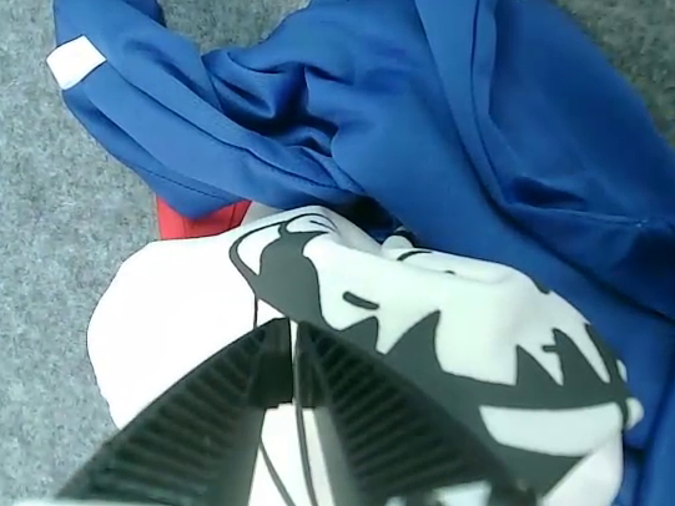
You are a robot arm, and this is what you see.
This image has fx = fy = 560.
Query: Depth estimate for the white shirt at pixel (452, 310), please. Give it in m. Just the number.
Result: 0.124
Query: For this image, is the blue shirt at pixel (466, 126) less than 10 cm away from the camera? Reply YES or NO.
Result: NO
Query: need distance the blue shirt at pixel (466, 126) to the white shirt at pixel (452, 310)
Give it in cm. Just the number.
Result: 5.6
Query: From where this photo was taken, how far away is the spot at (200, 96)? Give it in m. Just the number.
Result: 0.173
